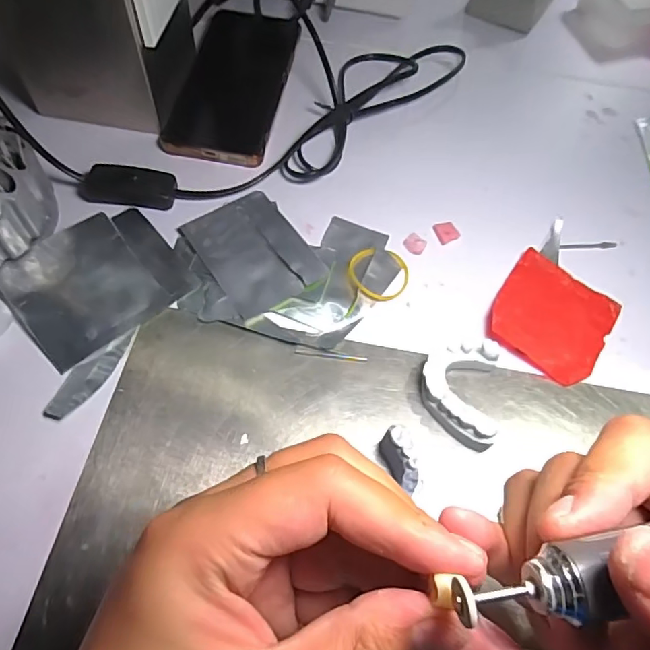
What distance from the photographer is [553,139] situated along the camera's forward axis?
42.5 cm

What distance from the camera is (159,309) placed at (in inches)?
12.74

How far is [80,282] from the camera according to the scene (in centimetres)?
32.5

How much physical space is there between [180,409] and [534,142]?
1.119 ft

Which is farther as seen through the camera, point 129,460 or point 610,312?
point 610,312

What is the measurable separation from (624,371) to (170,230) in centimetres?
31.0

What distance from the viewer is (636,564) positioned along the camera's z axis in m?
0.117

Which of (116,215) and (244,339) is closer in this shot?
(244,339)

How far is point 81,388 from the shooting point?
0.967ft

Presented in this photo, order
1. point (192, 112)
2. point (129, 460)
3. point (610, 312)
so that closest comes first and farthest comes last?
1. point (129, 460)
2. point (610, 312)
3. point (192, 112)

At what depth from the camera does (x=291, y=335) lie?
322mm

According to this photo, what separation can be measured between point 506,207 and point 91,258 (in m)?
0.293

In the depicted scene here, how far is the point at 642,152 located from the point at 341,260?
0.268m

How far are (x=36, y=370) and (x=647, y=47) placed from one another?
0.572m

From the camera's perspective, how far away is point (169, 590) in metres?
0.134

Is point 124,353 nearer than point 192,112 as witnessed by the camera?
Yes

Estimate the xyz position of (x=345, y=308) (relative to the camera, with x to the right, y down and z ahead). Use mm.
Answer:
(13, -11, 334)

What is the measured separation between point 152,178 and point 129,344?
0.122m

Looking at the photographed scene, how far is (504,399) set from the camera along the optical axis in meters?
0.310

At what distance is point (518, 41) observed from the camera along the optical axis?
0.488 m

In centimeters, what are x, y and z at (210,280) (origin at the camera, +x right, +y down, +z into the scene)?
(-7.5, -2.9, 33.5)

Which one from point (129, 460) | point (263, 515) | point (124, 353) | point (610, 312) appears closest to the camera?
point (263, 515)

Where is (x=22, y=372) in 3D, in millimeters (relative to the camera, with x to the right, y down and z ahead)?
(-178, 28, 297)
